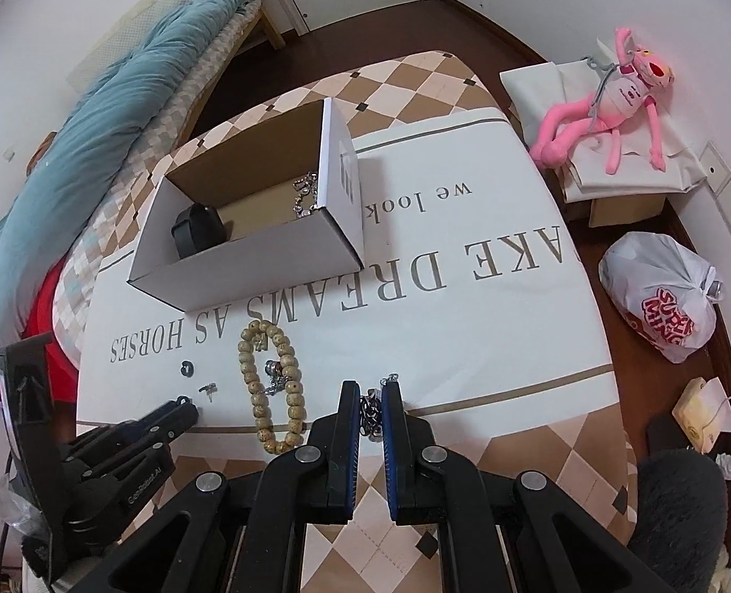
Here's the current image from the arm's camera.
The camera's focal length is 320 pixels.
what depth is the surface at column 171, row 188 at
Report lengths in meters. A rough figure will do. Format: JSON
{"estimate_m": 0.26}

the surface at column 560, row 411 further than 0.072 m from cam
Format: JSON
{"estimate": true}

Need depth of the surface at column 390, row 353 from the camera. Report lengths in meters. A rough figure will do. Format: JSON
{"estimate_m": 0.20}

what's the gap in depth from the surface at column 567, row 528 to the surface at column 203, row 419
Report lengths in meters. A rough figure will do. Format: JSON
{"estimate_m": 0.18}

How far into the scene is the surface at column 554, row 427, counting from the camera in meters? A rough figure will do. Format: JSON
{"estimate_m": 0.15}

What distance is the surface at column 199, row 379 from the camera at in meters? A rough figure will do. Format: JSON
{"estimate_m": 0.24}

